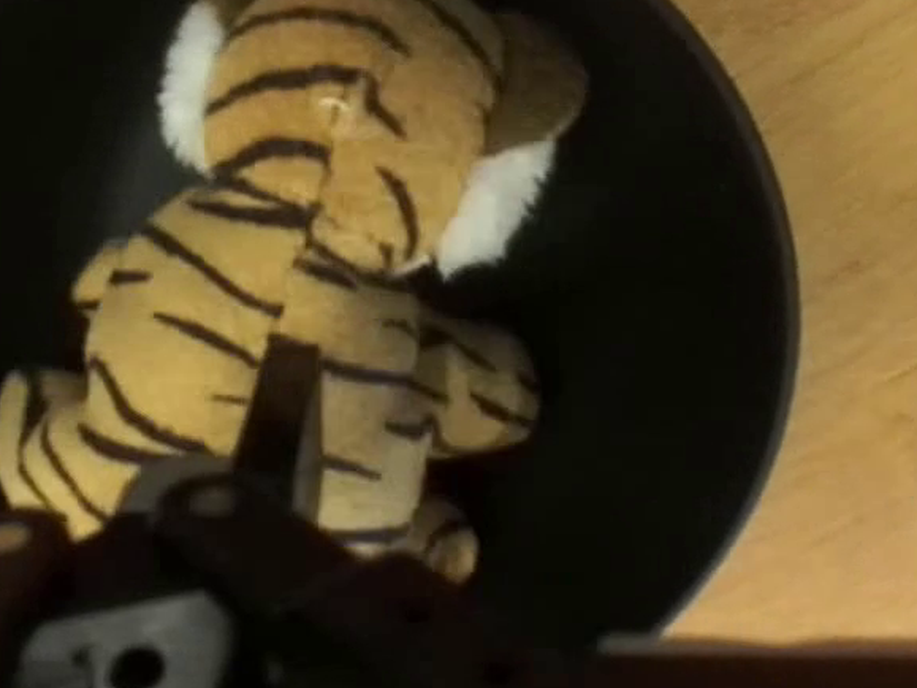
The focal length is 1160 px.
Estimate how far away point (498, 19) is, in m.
0.207
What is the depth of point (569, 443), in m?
0.223
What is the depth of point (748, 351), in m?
0.187
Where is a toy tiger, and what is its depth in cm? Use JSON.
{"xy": [368, 102], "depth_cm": 18.7}
